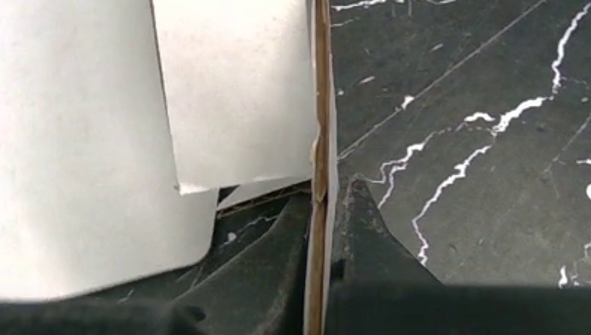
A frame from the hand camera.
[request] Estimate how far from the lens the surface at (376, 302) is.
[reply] 0.034 m
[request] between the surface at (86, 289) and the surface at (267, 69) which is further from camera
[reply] the surface at (86, 289)
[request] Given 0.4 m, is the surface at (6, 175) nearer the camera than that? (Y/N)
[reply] Y
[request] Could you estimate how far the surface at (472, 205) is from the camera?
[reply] 0.165 m
